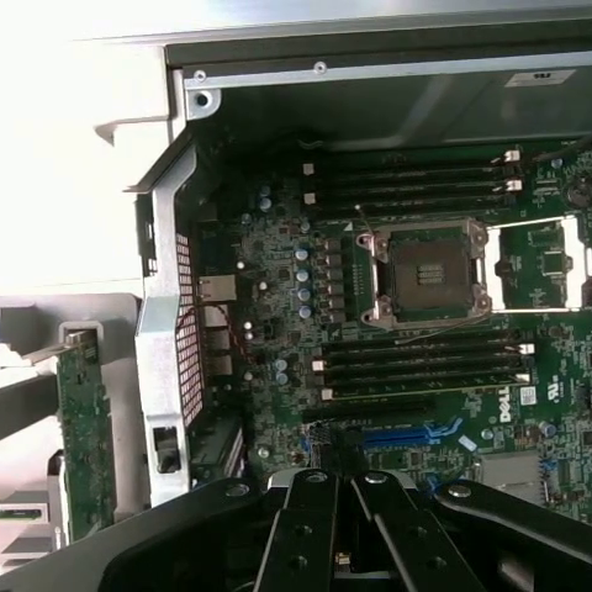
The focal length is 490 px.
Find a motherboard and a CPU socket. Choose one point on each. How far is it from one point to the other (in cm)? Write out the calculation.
Motherboard: at (412, 311), depth ≈ 35.1 cm
CPU socket: at (428, 264), depth ≈ 35.0 cm
Gap in the image plane ≈ 3.6 cm
Depth gap = 35.1 − 35.0 = 0.1 cm
Total distance = √(gap in the image plane² + depth gap²) = √(3.6² + 0.1²) = 3.6 cm
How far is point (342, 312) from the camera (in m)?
0.348
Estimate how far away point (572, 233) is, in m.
0.304
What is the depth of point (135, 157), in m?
0.203
